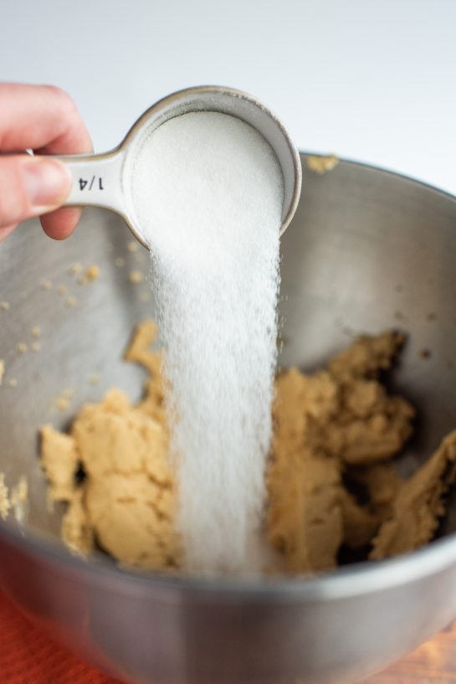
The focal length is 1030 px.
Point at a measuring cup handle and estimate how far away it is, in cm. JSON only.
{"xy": [96, 180], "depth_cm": 34.0}
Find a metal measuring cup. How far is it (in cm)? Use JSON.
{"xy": [120, 161], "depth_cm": 34.2}
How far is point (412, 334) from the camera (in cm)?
44.0
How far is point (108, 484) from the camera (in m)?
0.43
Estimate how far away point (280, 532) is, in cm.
42.3
